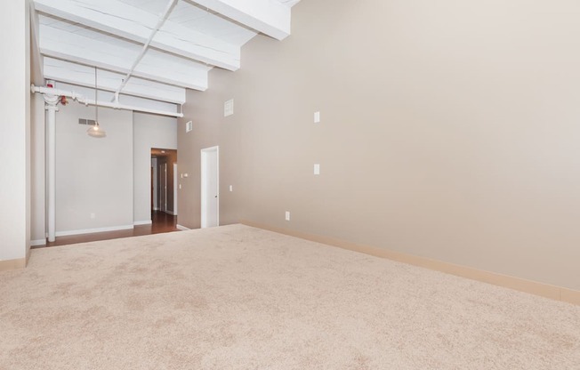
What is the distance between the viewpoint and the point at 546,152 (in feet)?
6.81

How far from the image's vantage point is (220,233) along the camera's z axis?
169 inches

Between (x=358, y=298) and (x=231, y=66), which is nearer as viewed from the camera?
(x=358, y=298)

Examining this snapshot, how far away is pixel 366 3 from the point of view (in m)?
3.17

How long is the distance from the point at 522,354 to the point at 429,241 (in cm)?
139

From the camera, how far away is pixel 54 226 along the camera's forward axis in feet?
22.2

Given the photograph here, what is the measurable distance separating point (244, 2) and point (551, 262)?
427 centimetres

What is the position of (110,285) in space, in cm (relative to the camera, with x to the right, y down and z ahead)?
(-146, 82, 221)

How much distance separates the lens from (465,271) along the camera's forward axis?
2488mm

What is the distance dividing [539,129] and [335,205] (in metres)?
2.12

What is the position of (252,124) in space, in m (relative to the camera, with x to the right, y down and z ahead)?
(-0.70, -1.13, 5.03)

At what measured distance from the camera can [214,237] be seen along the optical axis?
13.3 ft

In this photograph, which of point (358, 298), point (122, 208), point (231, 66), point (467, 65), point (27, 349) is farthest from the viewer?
point (122, 208)

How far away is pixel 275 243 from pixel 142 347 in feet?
7.78

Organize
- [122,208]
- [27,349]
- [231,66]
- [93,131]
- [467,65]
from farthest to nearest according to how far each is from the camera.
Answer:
[122,208] → [93,131] → [231,66] → [467,65] → [27,349]

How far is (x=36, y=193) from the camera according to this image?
6160 mm

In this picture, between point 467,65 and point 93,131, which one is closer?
point 467,65

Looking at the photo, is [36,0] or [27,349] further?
[36,0]

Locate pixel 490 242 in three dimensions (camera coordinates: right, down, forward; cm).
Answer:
(174, 50, 236)

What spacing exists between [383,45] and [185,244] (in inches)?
135

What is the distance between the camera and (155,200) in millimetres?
12383

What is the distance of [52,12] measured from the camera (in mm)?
3707

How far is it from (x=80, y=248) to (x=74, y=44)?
3978mm
